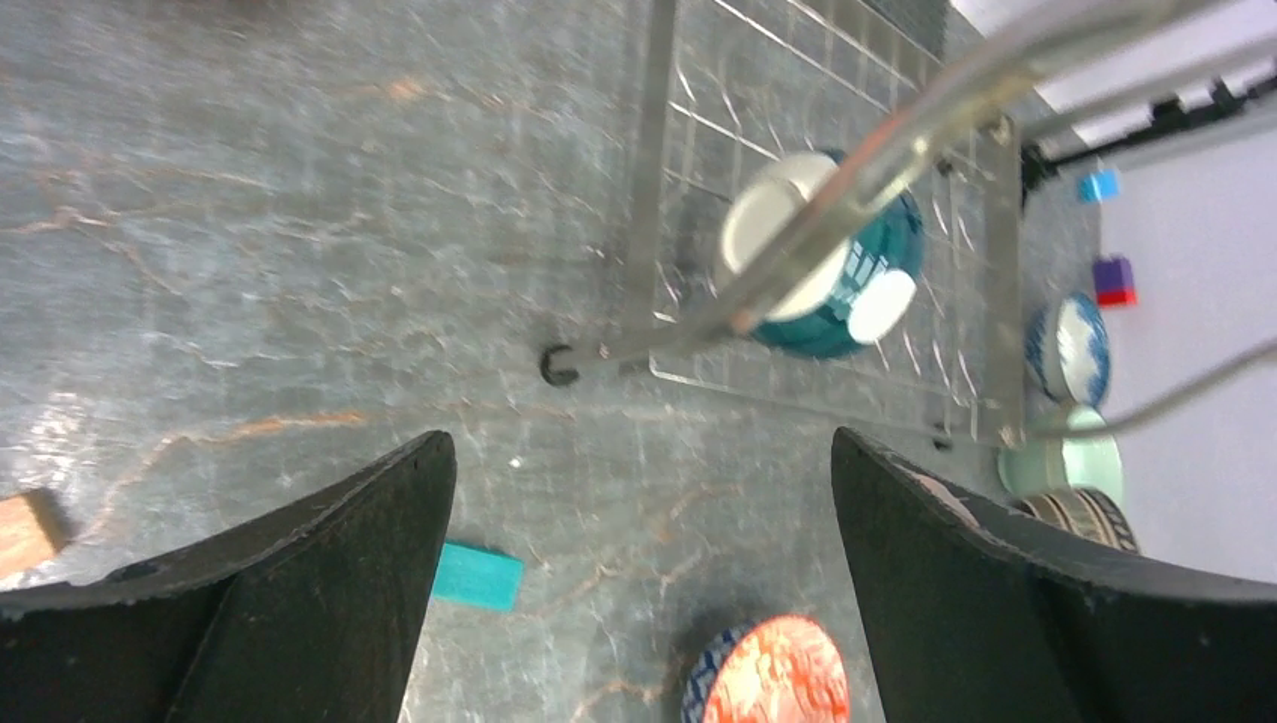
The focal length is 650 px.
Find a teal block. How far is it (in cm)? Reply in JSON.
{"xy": [476, 576], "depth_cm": 30.3}
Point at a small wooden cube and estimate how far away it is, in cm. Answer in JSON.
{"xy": [33, 538], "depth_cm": 21.8}
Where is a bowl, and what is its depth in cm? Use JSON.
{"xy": [768, 677], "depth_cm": 36.8}
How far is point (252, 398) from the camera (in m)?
0.280
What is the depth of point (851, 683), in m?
0.480
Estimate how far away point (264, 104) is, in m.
0.292
